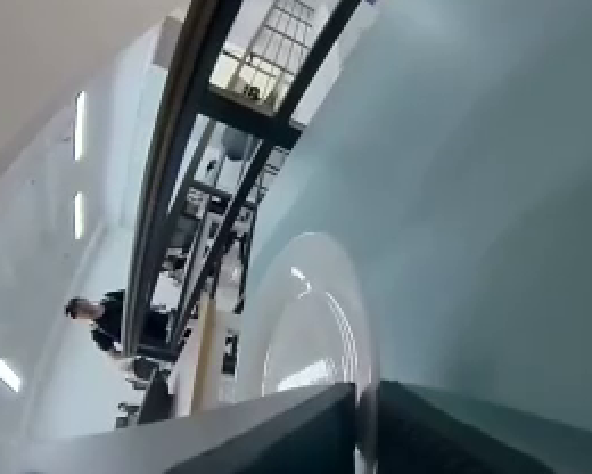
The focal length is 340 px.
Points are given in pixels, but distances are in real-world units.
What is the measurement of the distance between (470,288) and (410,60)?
22.8cm

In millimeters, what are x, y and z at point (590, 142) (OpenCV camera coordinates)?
(117, -38, 103)

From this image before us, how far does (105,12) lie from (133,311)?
11.357 ft

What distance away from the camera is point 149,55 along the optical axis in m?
4.49

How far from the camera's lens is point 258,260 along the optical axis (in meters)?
0.55

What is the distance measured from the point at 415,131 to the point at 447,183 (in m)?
0.07

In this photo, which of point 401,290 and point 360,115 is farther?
point 360,115

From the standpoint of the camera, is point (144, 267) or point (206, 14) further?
point (144, 267)

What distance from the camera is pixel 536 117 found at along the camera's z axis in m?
0.13

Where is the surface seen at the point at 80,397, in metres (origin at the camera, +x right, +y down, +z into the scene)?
(-3.533, 2.568, 5.074)

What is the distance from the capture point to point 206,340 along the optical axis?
97.6 cm

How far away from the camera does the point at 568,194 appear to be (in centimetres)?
11.0

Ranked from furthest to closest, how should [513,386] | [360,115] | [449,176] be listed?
[360,115] → [449,176] → [513,386]

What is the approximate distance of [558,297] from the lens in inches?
4.09

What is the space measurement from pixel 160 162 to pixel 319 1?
22.765 feet

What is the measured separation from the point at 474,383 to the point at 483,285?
0.04 metres

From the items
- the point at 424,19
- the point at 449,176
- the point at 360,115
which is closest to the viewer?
the point at 449,176

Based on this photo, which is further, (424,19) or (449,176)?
(424,19)

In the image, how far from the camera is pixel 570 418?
89mm

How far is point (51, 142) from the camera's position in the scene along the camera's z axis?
4452 millimetres

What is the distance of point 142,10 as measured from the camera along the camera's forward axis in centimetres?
346.2

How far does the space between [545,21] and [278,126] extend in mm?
608

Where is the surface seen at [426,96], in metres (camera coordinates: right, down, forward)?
(0.096, -0.106, 0.232)
